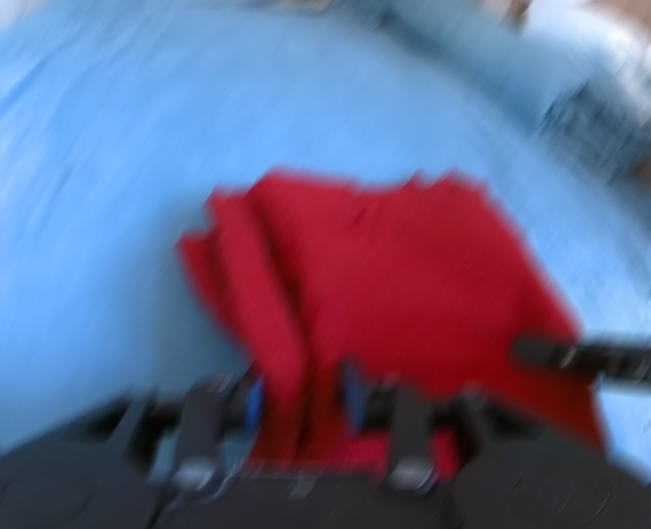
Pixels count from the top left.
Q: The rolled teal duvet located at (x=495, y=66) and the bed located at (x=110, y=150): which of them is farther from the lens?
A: the rolled teal duvet
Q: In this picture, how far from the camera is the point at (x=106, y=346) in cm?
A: 15.5 centimetres
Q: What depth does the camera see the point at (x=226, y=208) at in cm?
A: 20.1 centimetres
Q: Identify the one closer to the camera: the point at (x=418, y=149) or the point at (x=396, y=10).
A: the point at (x=418, y=149)
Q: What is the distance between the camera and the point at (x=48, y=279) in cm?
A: 16.7 centimetres
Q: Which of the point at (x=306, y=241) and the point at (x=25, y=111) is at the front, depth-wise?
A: the point at (x=306, y=241)
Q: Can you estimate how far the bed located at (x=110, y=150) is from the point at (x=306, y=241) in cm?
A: 20.0 centimetres
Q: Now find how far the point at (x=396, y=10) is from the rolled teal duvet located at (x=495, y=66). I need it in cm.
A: 55.3 centimetres
